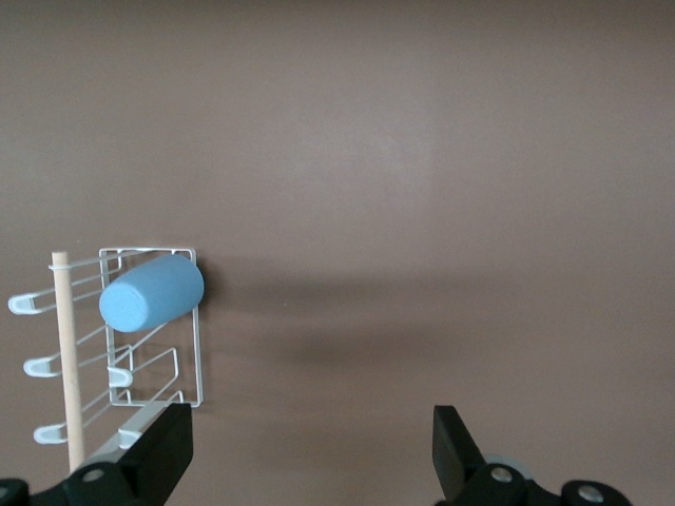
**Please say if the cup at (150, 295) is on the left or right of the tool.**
Left, no doubt.

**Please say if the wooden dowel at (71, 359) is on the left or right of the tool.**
Left, no doubt.

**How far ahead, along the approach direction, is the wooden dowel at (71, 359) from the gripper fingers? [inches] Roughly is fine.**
9 inches from the fingertips.

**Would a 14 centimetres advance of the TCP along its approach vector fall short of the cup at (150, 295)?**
Yep.

